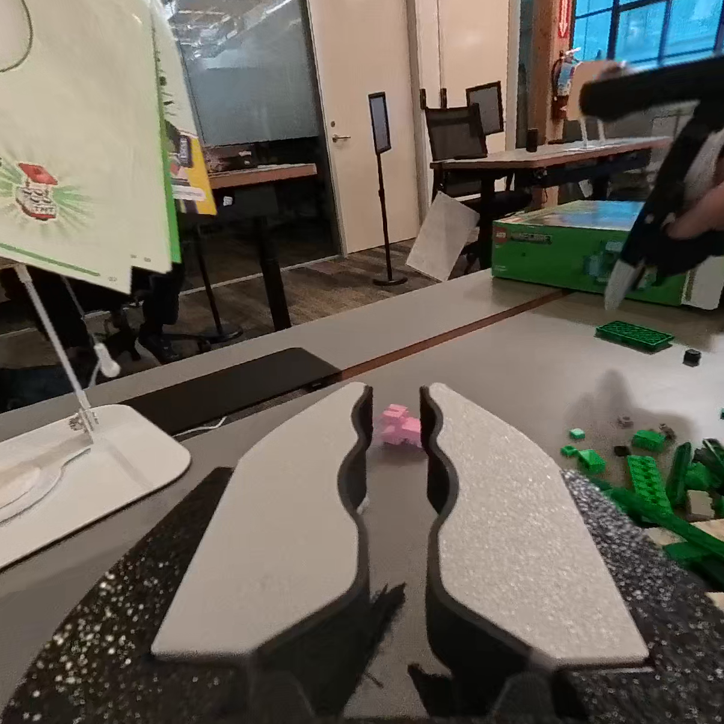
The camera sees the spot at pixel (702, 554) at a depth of 21.1 centimeters.
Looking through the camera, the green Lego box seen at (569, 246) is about 61.0 centimeters away.
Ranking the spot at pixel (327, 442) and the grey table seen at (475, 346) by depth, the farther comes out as the grey table seen at (475, 346).
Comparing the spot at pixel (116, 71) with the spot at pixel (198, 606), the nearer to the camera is the spot at pixel (198, 606).
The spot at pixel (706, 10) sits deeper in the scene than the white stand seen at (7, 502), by 480.2 centimeters.
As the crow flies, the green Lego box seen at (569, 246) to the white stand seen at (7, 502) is 61.4 centimeters.
